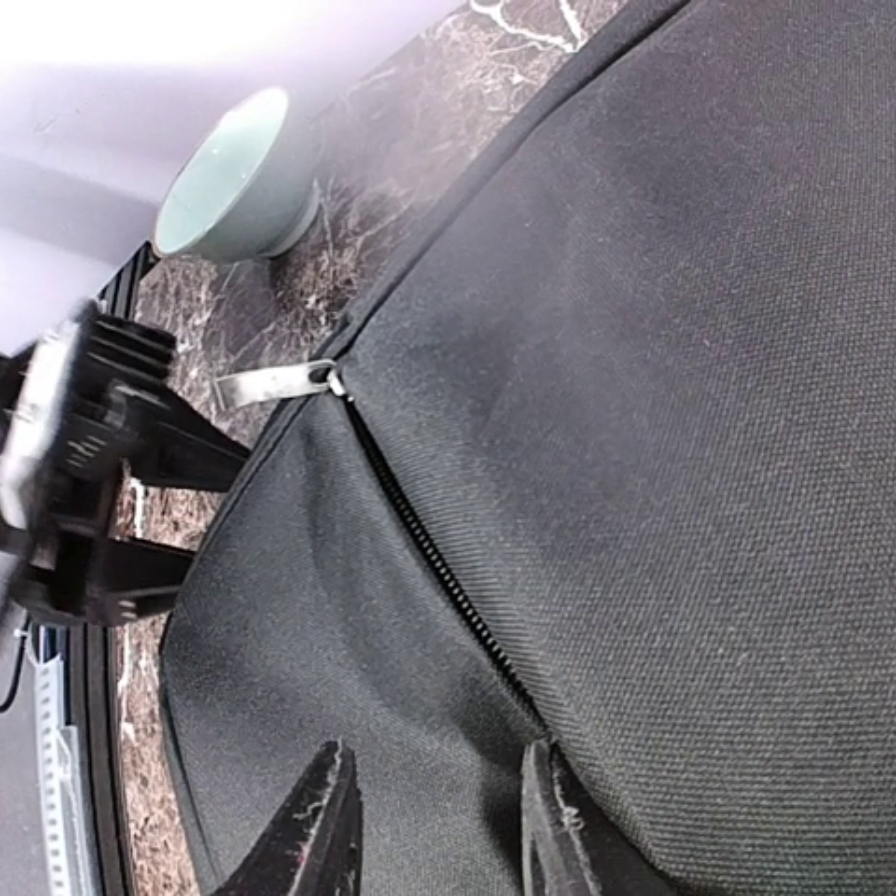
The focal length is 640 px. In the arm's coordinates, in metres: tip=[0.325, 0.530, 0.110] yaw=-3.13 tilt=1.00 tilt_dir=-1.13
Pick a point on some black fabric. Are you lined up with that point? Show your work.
Black fabric: pixel (702, 381)
Where the gripper would land if lowered vertically: (475, 769)
Offset right in the image ≈ 0.048 m
Offset up in the image ≈ 0.058 m
Image right, in the arm's axes = (cos(yaw), sin(yaw)) = (cos(-3.13), sin(-3.13)) = (-1.000, -0.012)
Image up, in the arm's axes = (-sin(yaw), cos(yaw)) = (0.012, -1.000)
Move = offset right × image right + offset up × image up = 0.048 × (-1.000, -0.012) + 0.058 × (0.012, -1.000) = (-0.047, -0.059) m
New position = tip + move = (0.325, 0.530) + (-0.047, -0.059) = (0.278, 0.471) m
Distance to move = √((-0.047)² + (-0.059)²) = 0.075 m
Lined up (within 0.02 m)? 0.075 ≥ 0.02, so no
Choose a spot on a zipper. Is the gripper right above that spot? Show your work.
Zipper: pixel (316, 378)
Where the gripper would land if lowered vertically: (475, 769)
Offset right in the image ≈ -0.042 m
Offset up in the image ≈ 0.090 m
Image right, in the arm's axes = (cos(yaw), sin(yaw)) = (cos(-3.13), sin(-3.13)) = (-1.000, -0.012)
Image up, in the arm's axes = (-sin(yaw), cos(yaw)) = (0.012, -1.000)
Move = offset right × image right + offset up × image up = -0.042 × (-1.000, -0.012) + 0.090 × (0.012, -1.000) = (0.043, -0.089) m
New position = tip + move = (0.325, 0.530) + (0.043, -0.089) = (0.368, 0.441) m
Distance to move = √(0.043² + (-0.089)²) = 0.099 m
Lined up (within 0.02 m)? 0.099 ≥ 0.02, so no
